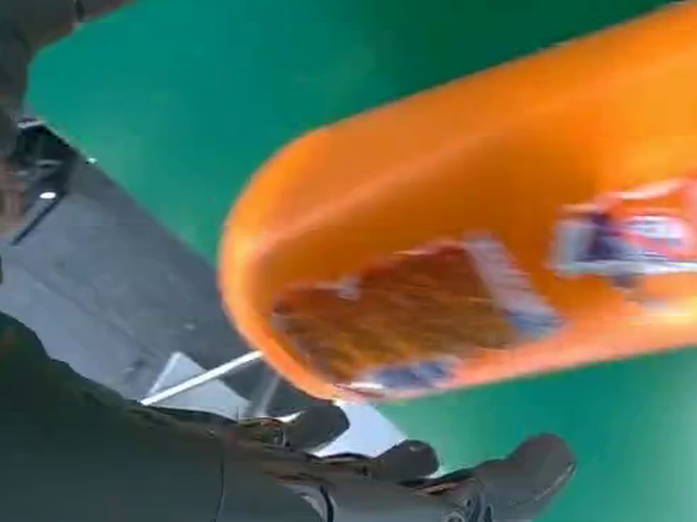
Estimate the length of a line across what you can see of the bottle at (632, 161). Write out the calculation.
True span ~ 7.6 cm
Endpoints: (609, 29), (665, 349)
Span in the image = sqrt((665 - 609)**2 + (349 - 29)**2) = 325 px
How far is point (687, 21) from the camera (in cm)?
12.2
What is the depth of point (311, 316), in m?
0.173
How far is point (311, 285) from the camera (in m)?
0.167
